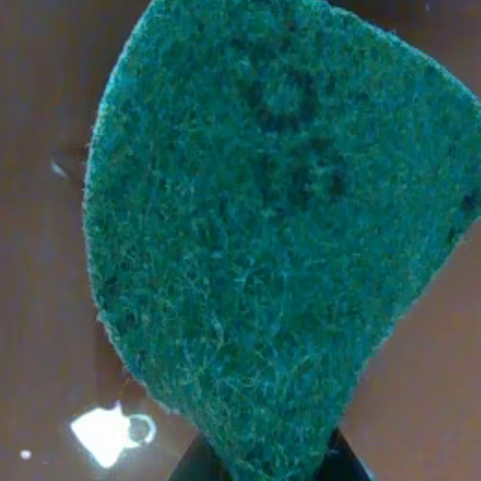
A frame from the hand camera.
The distance between the lens and the green sponge is 7.2 cm.
Edge to edge, the green sponge spans 4.4 cm.
